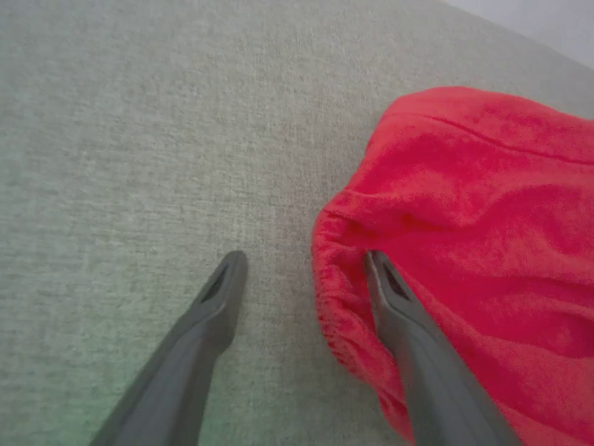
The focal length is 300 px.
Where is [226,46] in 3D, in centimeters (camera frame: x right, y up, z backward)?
(-3.4, 8.5, -14.7)

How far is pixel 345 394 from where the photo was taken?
102 mm

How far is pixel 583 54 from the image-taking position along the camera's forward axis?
0.49 meters

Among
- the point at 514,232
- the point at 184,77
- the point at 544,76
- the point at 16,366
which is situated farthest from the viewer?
the point at 544,76

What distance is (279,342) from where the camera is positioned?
0.10 metres

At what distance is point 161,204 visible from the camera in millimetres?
107

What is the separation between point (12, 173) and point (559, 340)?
194mm

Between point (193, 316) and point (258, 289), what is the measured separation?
3.0 cm

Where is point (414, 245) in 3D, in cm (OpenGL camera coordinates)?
(4.3, -0.8, -11.1)

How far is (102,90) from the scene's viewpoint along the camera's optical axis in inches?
4.71

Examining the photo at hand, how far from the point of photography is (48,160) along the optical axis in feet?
0.34

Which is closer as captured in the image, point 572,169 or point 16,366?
point 16,366

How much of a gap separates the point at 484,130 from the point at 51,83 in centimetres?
16.8

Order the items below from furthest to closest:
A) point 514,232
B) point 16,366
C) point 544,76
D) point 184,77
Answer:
point 544,76
point 184,77
point 514,232
point 16,366

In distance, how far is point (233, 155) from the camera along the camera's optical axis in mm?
121

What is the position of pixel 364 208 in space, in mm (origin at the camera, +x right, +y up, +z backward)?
(23, 5, -103)

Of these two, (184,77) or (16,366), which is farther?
(184,77)

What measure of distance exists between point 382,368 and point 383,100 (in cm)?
13.1

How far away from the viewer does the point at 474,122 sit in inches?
4.54

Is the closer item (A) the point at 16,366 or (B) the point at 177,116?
(A) the point at 16,366

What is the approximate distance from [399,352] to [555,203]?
9.2 centimetres

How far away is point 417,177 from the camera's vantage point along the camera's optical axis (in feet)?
0.36

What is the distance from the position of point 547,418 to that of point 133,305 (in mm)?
131
